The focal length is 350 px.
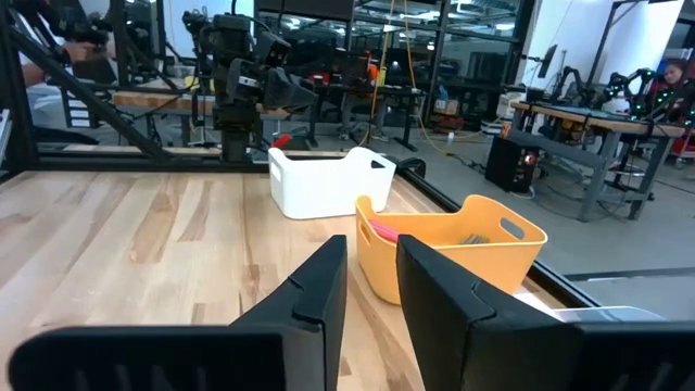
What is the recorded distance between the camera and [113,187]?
59.3 cm

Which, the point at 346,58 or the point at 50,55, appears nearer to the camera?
the point at 50,55

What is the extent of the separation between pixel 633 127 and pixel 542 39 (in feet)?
7.378

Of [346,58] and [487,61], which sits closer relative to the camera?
[346,58]

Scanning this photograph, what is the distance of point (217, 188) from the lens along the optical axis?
0.636 metres

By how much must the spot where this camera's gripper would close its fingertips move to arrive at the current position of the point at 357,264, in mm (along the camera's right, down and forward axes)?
(4, 70, 338)

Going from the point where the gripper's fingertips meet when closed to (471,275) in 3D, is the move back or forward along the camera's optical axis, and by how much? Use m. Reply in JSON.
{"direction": "back", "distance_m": 0.030}

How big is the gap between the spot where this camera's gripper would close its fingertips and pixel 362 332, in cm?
25.1

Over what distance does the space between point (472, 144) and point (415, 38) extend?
1704 millimetres

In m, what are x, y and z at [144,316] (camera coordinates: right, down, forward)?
(-0.185, 0.113, 0.324)

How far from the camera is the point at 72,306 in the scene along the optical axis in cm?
32.4

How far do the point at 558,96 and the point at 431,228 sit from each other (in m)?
3.902

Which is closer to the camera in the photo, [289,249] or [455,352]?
[455,352]

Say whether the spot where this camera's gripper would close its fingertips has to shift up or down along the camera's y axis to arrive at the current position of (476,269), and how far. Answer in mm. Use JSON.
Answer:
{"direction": "down", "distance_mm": 59}

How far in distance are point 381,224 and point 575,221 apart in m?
3.152

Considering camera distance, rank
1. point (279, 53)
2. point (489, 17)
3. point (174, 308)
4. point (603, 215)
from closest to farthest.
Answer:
point (174, 308) → point (279, 53) → point (603, 215) → point (489, 17)

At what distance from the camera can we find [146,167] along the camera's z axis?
67.6 centimetres

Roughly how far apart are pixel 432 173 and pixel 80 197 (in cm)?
356.4

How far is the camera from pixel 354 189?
561 millimetres

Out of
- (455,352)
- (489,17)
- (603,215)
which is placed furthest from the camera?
(489,17)

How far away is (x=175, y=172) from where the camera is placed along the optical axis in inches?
27.35

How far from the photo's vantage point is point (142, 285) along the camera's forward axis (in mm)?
365

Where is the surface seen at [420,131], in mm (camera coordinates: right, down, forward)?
(1156, -960, 5489)

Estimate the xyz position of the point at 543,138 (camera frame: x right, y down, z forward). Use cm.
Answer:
(192.8, -54.3, 344.1)

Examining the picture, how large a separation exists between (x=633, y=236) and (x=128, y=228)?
3.483m

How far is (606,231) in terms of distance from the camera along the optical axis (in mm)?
2816

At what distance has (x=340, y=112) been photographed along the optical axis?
191.87 inches
